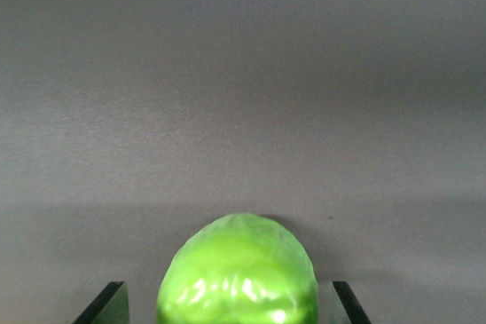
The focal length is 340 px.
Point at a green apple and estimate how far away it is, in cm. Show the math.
Pixel: (237, 300)
Edges: (158, 299), (317, 299)
Size in the image = 317 - 158 = 159 px
Real size ~ 6.3 cm
Depth = focal length * real size / size in the image = 340 * 6.3 / 159 = 13.5 cm
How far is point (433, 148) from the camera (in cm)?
18.0
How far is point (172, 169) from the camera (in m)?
0.190
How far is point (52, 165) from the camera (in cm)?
19.5
